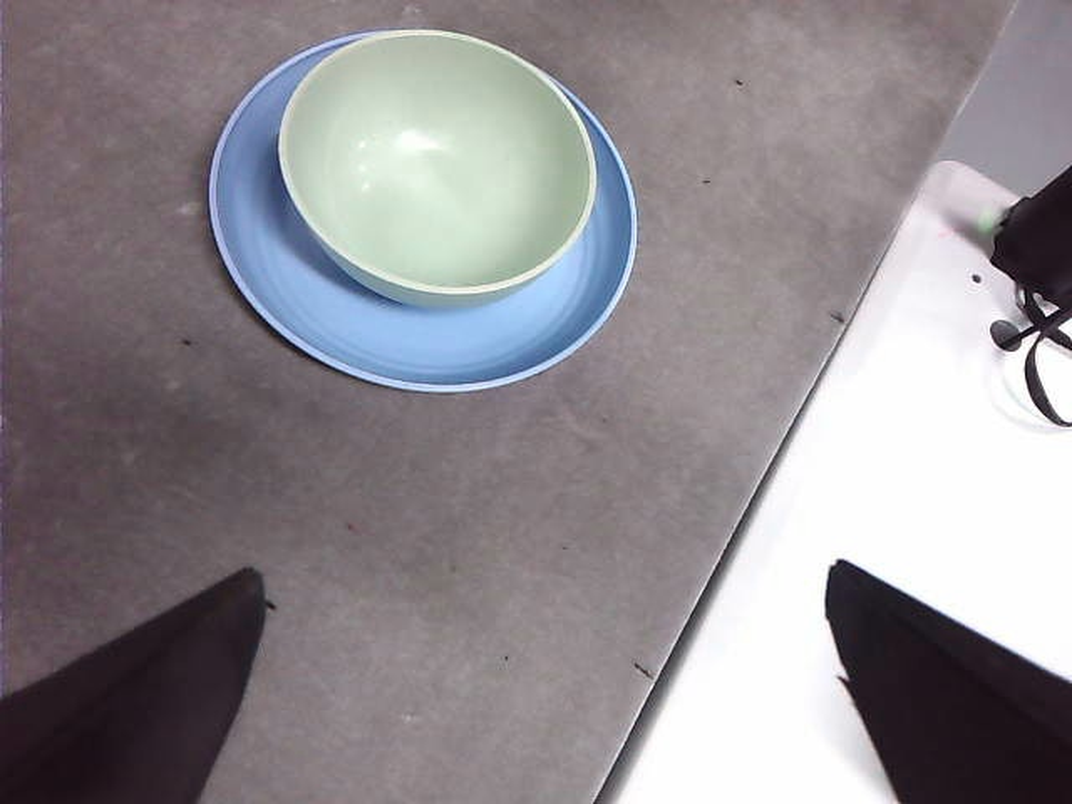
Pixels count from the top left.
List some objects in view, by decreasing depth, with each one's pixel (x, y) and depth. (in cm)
1. light green bowl: [434, 168], 39.0 cm
2. blue plate: [268, 252], 35.5 cm

